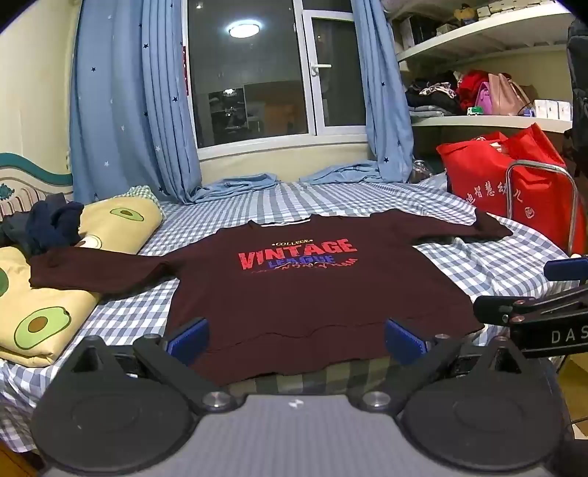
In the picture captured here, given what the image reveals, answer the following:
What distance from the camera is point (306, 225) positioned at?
2.779 feet

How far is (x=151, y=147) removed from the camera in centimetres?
140.3

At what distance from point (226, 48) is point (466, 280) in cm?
195.7

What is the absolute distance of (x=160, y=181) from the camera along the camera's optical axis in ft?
4.926

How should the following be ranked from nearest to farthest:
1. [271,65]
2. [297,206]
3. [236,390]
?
[236,390] → [297,206] → [271,65]

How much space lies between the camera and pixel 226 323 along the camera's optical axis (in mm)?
403

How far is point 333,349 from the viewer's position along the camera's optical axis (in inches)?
13.61

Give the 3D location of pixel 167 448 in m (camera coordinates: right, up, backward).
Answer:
(-0.026, -0.039, -0.040)

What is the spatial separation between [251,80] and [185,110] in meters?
0.539

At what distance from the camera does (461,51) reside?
104.5 cm

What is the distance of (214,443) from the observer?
4.4 centimetres

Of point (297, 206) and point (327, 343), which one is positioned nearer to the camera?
point (327, 343)

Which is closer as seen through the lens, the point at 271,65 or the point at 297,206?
the point at 297,206

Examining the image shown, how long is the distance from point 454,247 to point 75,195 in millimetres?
2049

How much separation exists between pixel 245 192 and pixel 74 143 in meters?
1.270

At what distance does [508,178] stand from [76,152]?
226.5 cm

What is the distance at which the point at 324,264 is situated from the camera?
57.9 centimetres

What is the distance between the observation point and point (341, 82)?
1618mm

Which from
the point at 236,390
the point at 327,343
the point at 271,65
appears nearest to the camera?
the point at 236,390

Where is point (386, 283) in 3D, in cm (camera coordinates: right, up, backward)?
(16.6, -5.4, -47.3)

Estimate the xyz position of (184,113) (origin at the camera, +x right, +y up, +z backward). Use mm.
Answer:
(-648, 823, -1339)

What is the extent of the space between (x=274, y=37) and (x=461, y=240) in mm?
1819

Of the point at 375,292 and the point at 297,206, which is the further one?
the point at 297,206
